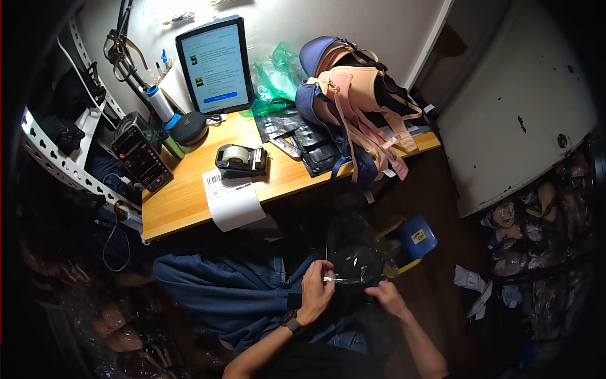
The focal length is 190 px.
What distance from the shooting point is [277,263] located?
1.419 ft

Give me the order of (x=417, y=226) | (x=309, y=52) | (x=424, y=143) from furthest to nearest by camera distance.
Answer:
(x=417, y=226)
(x=424, y=143)
(x=309, y=52)

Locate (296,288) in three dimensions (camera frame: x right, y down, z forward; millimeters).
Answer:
(-36, 239, 434)

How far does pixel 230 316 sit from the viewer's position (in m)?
0.361

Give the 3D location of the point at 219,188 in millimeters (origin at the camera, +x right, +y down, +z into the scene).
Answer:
(-181, -5, 356)

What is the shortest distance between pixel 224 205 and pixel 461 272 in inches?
57.59

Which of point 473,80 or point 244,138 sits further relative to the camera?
point 473,80

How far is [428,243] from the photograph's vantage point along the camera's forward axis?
595 mm

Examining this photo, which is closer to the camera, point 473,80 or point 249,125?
point 249,125

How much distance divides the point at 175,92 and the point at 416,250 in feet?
2.950

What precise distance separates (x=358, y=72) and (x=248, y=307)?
567 mm

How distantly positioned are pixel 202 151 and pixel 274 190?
7.99 inches

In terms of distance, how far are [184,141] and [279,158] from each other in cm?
24.0

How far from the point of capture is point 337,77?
1.037ft

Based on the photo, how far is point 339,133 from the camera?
38.6cm

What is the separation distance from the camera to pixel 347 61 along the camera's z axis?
0.400 m

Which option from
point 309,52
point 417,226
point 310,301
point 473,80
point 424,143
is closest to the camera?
point 310,301

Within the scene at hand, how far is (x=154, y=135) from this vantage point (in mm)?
307

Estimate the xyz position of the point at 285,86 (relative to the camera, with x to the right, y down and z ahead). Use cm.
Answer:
(-6.2, -25.8, 42.4)

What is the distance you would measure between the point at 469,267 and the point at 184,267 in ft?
5.205

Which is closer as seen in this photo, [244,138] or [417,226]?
[244,138]

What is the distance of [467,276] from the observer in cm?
92.5

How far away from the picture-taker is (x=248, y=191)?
358mm
